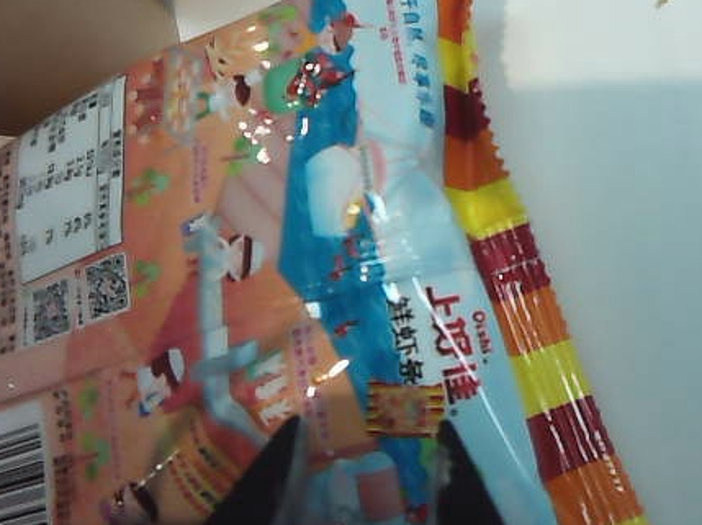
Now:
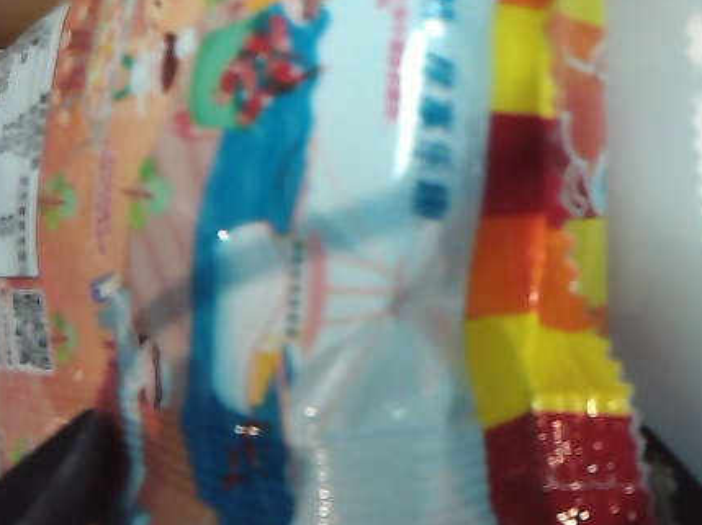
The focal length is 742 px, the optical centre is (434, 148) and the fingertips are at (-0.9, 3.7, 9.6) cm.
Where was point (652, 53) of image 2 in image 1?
[488, 88]
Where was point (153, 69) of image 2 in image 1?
[229, 95]
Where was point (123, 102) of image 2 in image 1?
[206, 117]
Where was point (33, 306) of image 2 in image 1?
[112, 267]
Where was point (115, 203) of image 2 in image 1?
[211, 169]
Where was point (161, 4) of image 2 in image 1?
[225, 61]
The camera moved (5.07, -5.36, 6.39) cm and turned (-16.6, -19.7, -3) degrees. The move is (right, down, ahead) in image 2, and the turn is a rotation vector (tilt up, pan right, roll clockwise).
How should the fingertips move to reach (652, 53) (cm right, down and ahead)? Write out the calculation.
Match in image 1: (488, 88)
Lens distortion: small
Corrected for the turn = (488, 88) rotated by (16.6, 19.7, 3) degrees = (789, -149)
Parallax in y = -149 - 53 = -202 px
Pixels from centre = -149 - 148 = -297 px
Depth = (focal length * move down - pixels from centre * move ahead) / parallax = (742 * (-5.36) - (-297) * 6.39) / (-202) = (-3977.12 - (-1897.83)) / (-202) = -2079.29 / (-202) = 10.3 cm
Right of the camera = (x - centre x) * depth / focal length = (652 - 434) * 10.3 / 742 = 3.0 cm
Down from the camera = (y - centre y) * depth / focal length = (53 - 148) * 10.3 / 742 = -1.3 cm
Offset = (right, down, depth) - fingertips = (3.0, -1.3, 10.3) - (-0.9, 3.7, 9.6) = (3.9, -5.0, 0.7) cm
Would closing now pinch that exact spot? no
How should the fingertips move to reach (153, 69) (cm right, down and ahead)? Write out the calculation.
Match in image 1: (229, 95)
Lens distortion: small
Corrected for the turn = (229, 95) rotated by (16.6, 19.7, 3) degrees = (495, -133)
Parallax in x = 495 - 153 = 342 px
Pixels from centre = 495 - 434 = 61 px
Depth = (focal length * move right - pixels from centre * move ahead) / parallax = (742 * 5.07 - 61 * 6.39) / 342 = (3761.94 - 389.79) / 342 = 3372.15 / 342 = 9.9 cm
Right of the camera = (x - centre x) * depth / focal length = (153 - 434) * 9.9 / 742 = -3.7 cm
Down from the camera = (y - centre y) * depth / focal length = (69 - 148) * 9.9 / 742 = -1.1 cm
Offset = (right, down, depth) - fingertips = (-3.7, -1.1, 9.9) - (-0.9, 3.7, 9.6) = (-2.8, -4.8, 0.3) cm
Would closing now pinch that exact spot? no
